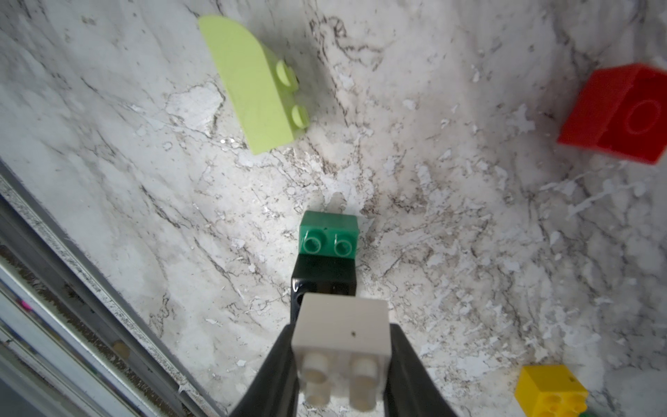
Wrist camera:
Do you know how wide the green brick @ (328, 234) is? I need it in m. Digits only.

0.031

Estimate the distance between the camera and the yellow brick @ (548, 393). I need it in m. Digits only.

0.161

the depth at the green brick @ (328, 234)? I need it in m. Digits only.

0.122

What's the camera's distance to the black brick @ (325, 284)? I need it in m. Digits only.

0.113

